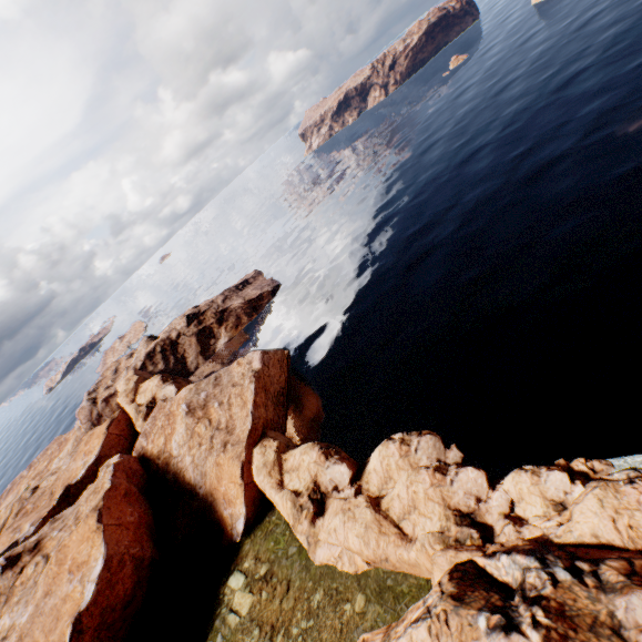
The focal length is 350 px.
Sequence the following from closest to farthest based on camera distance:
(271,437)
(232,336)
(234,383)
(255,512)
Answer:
(255,512)
(271,437)
(234,383)
(232,336)

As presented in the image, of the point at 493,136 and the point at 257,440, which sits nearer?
the point at 257,440

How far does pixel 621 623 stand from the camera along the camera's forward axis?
13.6 meters

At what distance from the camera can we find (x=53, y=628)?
102 ft

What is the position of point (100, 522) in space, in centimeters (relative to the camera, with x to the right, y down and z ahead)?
(-2221, 2023, 3630)

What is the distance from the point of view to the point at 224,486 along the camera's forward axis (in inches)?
1564

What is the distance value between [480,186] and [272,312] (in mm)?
45532

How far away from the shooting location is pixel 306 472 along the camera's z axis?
34.6 metres

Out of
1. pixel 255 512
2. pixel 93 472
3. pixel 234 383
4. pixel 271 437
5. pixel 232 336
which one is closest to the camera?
pixel 255 512

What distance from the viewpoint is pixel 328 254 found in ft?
255

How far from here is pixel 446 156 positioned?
73.3m

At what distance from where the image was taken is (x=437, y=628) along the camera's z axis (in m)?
15.8

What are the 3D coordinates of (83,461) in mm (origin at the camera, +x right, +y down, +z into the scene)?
(-40572, 23949, 61369)

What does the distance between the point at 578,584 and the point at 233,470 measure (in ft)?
105

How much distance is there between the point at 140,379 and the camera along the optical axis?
72841 millimetres

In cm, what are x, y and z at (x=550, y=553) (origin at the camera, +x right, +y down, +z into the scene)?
(1057, 1070, 1666)

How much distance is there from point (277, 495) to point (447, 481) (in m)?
15.9

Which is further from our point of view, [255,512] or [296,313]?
[296,313]

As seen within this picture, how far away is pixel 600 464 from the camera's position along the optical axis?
23.5 metres

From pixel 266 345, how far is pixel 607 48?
80616 mm

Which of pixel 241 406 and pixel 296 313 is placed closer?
pixel 241 406

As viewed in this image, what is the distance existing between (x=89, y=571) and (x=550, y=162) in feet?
236

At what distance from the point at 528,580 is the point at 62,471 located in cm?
7549
